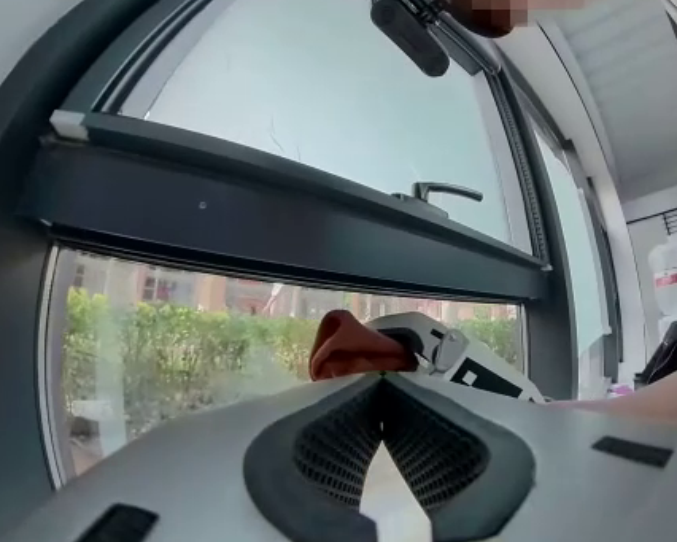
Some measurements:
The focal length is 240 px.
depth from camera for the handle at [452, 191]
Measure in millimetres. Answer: Close to 359 mm.
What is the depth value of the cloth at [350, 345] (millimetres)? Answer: Its depth is about 225 mm.
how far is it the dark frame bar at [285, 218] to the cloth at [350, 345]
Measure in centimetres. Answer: Around 13.2 cm.
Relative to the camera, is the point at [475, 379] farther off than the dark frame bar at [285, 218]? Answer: no
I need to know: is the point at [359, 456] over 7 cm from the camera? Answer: yes
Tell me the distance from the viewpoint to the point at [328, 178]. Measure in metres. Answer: About 0.224 m from the camera.
